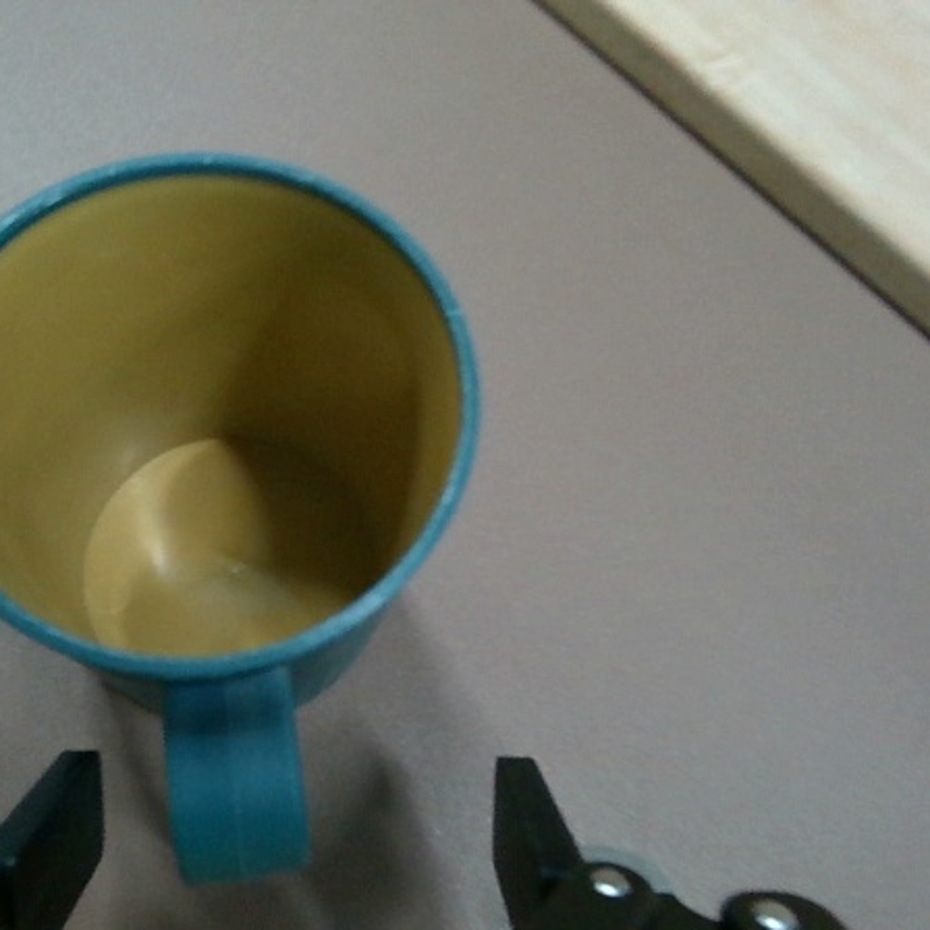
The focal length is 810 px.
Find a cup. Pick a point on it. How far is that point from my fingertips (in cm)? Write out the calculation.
Where the fingertips would meet: at (298, 811), depth ~ 16.4 cm
Cup: at (185, 428), depth ~ 20.1 cm
Ahead = object depth - fingertip depth = 20.1 - 16.4 = 3.7 cm
Right of the fingertips ~ -3.0 cm
Down from the fingertips ~ -8.2 cm
Total distance = sqrt(ahead**2 + right**2 + down**2) = sqrt(3.7**2 + (-3.0)**2 + (-8.2)**2) = 9.5 cm
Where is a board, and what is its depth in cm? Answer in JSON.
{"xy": [839, 125], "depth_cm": 25.8}
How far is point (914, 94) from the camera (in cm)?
26.6
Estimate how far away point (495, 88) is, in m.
0.271
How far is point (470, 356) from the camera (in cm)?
11.9
